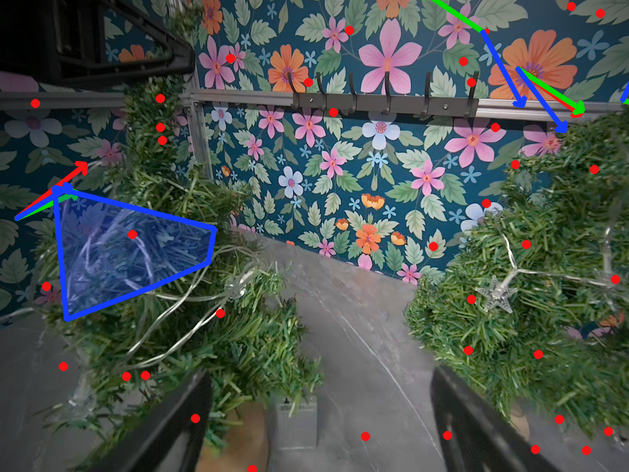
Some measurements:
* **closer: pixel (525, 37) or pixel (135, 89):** pixel (135, 89)
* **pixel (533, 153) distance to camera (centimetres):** 47.0
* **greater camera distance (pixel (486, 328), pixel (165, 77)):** pixel (486, 328)
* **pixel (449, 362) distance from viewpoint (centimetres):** 27.8
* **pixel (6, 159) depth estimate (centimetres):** 53.0
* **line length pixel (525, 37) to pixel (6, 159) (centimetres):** 97.9
